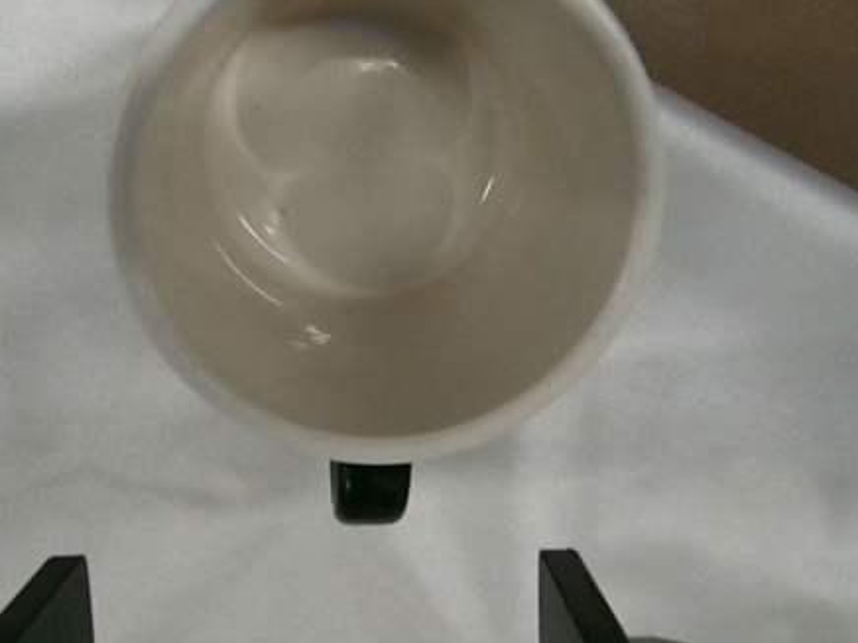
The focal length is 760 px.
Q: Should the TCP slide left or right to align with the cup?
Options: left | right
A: right
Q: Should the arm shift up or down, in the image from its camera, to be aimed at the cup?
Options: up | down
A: up
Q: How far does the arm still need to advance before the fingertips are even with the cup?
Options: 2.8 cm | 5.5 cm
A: 5.5 cm
